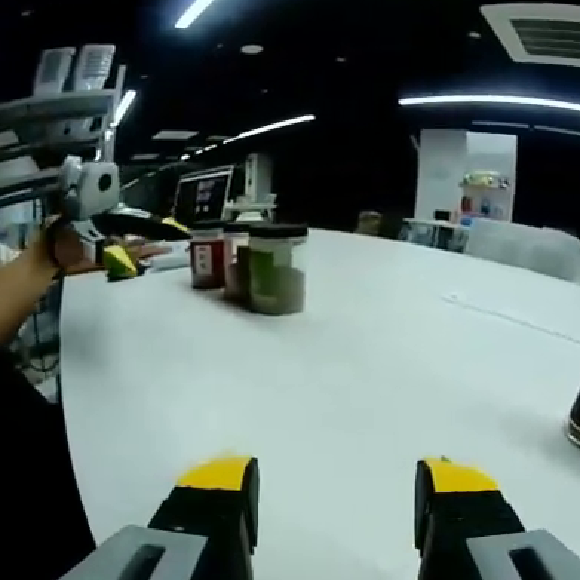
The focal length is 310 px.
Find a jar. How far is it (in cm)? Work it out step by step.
Location: (278, 245)
Opposite edges: (251, 269), (303, 269)
Span in pixels = 303 - 251 = 52 px
Physical span: about 7.2 cm
Depth = focal length * physical span / span in pixels = 310 * 7.2 / 52 = 42.9 cm
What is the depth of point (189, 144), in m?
4.89
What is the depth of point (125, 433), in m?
0.19
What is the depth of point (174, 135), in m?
4.34
